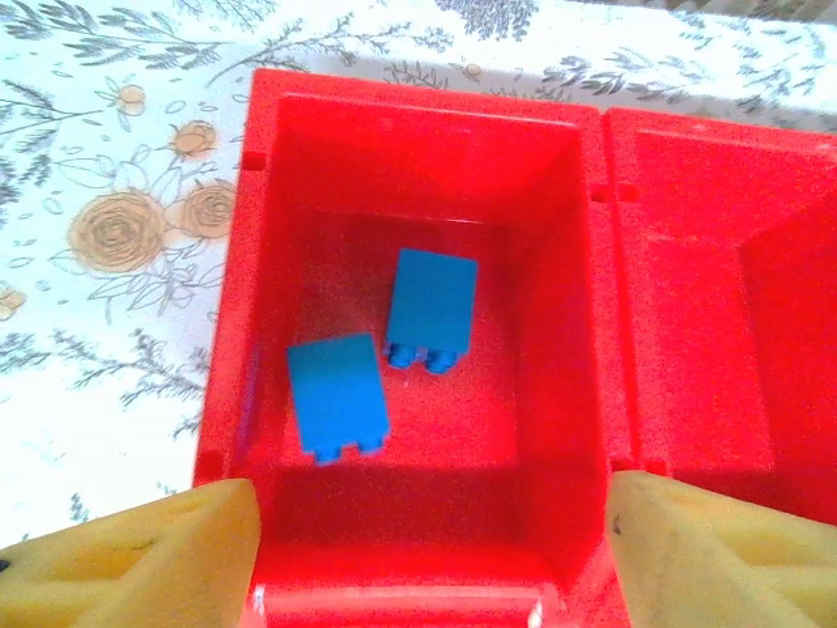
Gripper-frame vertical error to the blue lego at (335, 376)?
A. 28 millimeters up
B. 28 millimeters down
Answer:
B.
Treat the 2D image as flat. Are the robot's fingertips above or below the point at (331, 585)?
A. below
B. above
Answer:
B.
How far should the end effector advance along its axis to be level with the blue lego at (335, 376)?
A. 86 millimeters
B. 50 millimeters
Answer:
A.
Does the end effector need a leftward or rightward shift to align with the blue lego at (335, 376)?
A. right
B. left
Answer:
B.
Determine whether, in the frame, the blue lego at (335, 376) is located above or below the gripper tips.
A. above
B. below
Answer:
A.
